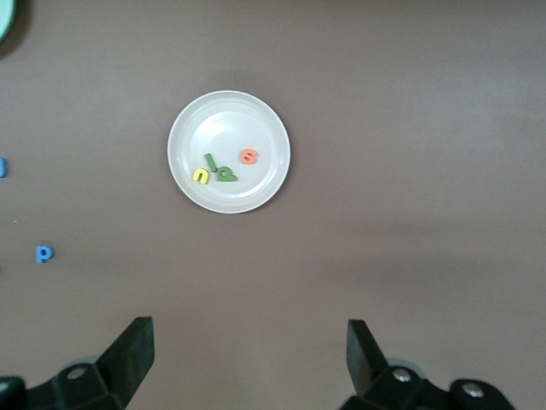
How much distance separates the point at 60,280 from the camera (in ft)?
1.987

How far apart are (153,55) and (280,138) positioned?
0.812 feet

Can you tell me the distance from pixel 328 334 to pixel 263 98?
0.441 metres

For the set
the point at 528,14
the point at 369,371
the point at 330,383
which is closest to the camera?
the point at 369,371

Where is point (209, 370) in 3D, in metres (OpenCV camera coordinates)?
(-0.127, 0.316, 0.634)

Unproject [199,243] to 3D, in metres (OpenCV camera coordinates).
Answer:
(-0.136, 0.067, 0.591)

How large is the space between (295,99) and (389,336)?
46.5cm

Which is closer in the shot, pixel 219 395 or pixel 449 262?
pixel 449 262

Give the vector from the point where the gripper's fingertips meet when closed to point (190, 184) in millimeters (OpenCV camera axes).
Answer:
(-132, -96, 395)

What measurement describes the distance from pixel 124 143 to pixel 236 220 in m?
0.231

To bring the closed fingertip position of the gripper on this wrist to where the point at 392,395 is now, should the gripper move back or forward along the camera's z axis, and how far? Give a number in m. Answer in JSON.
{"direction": "back", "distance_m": 0.068}

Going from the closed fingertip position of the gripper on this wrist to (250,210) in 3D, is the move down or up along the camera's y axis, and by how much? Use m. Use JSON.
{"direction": "up", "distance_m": 0.052}

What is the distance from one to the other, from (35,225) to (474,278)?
0.800 meters

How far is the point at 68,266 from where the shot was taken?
1.970 feet

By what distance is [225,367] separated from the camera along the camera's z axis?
63.2cm

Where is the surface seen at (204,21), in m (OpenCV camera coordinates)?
(-0.113, -0.295, 0.525)

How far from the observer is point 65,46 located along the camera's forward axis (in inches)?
20.95

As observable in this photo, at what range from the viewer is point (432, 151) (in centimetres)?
56.0

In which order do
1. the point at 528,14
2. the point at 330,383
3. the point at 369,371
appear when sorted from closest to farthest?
the point at 369,371, the point at 528,14, the point at 330,383

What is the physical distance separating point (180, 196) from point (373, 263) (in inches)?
14.28

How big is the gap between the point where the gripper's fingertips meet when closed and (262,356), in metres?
0.516

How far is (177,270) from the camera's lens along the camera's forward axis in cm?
60.0

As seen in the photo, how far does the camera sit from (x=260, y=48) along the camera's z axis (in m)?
0.531

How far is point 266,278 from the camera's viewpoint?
1.972ft

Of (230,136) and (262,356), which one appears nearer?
(230,136)

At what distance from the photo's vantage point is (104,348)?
629 mm

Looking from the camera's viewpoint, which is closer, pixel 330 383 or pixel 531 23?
pixel 531 23
